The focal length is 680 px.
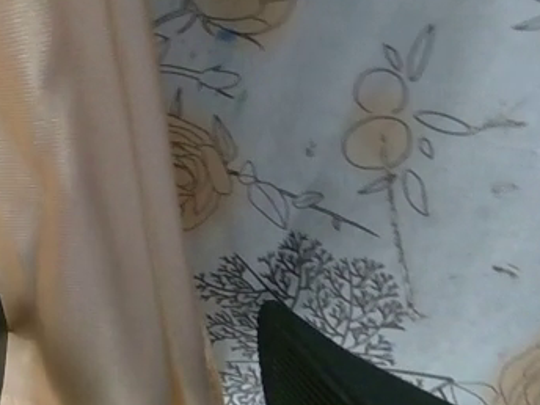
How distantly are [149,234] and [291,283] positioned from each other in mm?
41

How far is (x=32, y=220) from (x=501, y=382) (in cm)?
10.9

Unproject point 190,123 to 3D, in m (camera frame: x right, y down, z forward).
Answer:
(-0.016, -0.016, 0.136)

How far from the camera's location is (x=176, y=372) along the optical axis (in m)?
0.130

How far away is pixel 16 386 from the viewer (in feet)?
0.509

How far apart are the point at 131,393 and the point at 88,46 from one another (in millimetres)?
62

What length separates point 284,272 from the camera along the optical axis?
0.150 metres

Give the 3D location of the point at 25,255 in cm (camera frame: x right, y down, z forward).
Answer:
(-5.0, 1.1, 13.3)

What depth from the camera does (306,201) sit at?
0.471ft

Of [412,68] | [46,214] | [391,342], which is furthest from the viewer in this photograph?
[391,342]

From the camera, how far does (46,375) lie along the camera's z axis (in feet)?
0.406

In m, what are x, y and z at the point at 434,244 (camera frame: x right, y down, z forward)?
(0.033, 0.009, 0.148)

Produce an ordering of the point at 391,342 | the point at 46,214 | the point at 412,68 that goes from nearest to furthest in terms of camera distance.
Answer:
the point at 46,214, the point at 412,68, the point at 391,342

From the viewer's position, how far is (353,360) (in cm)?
10.8

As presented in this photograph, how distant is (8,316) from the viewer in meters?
0.144

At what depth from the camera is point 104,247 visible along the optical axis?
0.113 meters

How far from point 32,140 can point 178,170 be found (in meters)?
0.035

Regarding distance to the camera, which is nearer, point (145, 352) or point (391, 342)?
point (145, 352)

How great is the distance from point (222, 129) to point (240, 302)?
0.041 m

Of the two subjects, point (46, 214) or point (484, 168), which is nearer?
point (46, 214)

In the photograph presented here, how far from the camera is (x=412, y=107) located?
0.446 ft

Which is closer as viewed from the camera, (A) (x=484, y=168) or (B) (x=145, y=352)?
(B) (x=145, y=352)

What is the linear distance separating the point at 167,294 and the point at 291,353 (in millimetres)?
25
